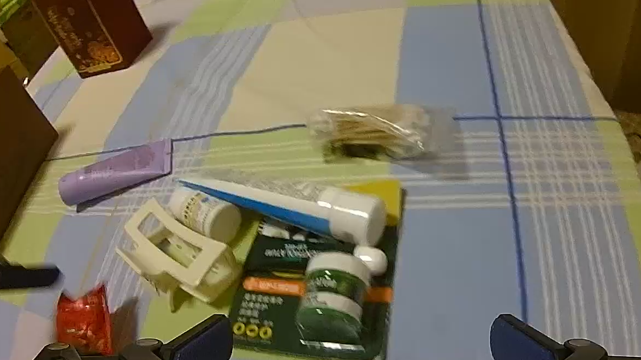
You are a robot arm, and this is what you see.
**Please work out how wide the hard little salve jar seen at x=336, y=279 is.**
2.9 centimeters

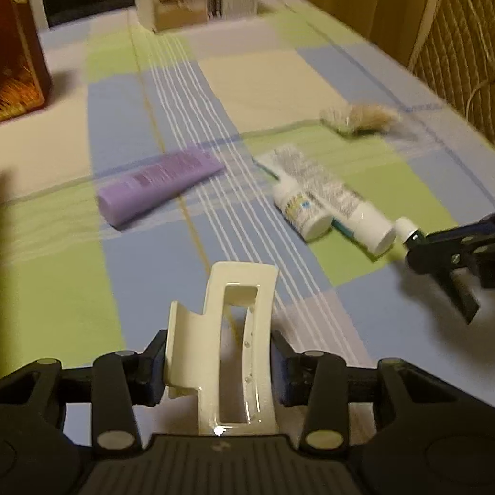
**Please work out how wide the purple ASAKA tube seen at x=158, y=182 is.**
3.2 centimeters

